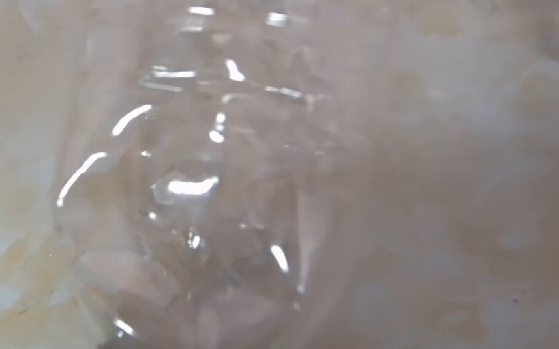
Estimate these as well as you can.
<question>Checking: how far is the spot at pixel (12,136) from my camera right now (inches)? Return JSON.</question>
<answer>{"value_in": 4.1}</answer>
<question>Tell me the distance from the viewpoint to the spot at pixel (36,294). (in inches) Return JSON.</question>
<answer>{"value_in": 4.0}</answer>
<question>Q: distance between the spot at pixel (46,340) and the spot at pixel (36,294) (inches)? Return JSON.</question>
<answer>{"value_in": 0.4}</answer>
